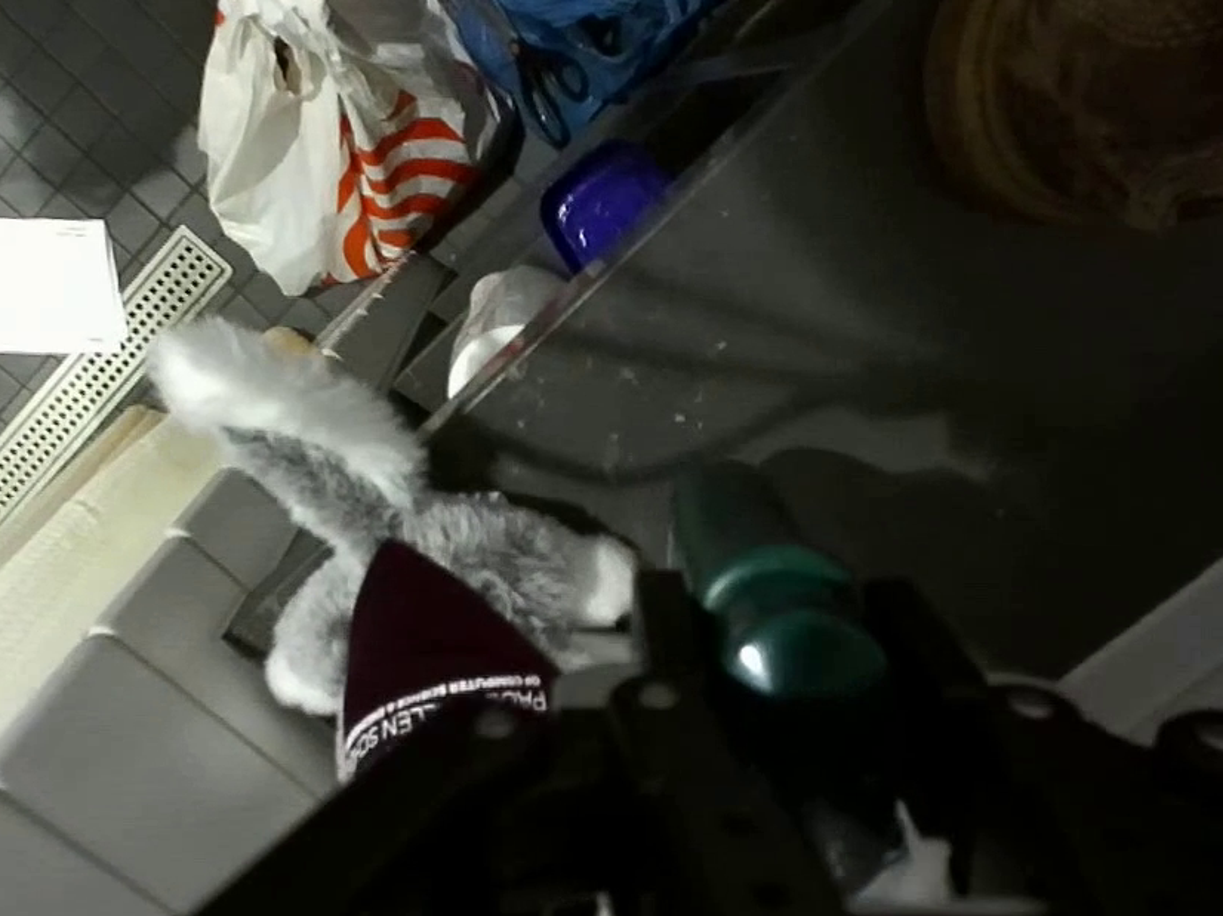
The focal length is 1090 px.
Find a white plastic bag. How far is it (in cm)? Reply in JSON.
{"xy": [351, 113], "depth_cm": 93.6}
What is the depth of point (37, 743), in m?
0.258
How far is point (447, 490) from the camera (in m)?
0.332
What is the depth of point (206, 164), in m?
1.123
